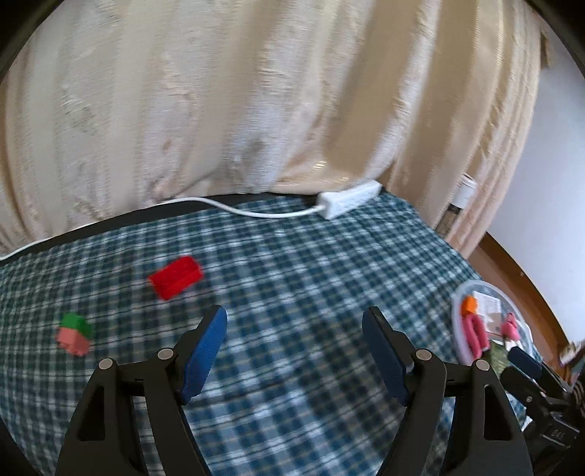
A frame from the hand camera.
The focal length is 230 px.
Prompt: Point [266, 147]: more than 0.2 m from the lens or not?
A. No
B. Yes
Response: B

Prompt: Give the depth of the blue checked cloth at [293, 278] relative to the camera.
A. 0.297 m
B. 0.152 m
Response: A

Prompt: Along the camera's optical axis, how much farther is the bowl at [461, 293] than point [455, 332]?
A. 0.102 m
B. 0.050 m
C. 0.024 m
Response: B

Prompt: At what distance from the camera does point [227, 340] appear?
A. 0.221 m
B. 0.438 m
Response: A

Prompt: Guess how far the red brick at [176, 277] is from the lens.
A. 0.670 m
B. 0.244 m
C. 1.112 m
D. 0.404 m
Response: B

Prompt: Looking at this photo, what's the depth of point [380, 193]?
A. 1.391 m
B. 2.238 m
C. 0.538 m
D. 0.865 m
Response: C

